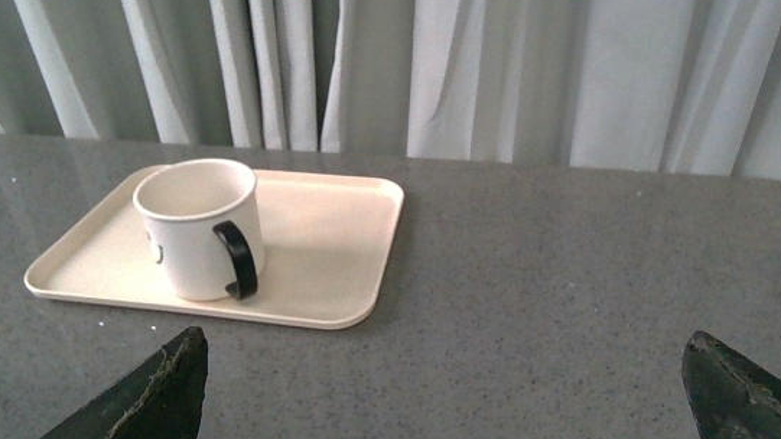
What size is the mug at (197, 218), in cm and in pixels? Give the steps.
Real size ~ 12.1 cm
Edges: (191, 161), (206, 299)
Apparent size = sqrt((206 - 191)**2 + (299 - 161)**2) = 139 px
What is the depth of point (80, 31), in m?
0.696
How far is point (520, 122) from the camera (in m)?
0.655
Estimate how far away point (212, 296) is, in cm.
47.1
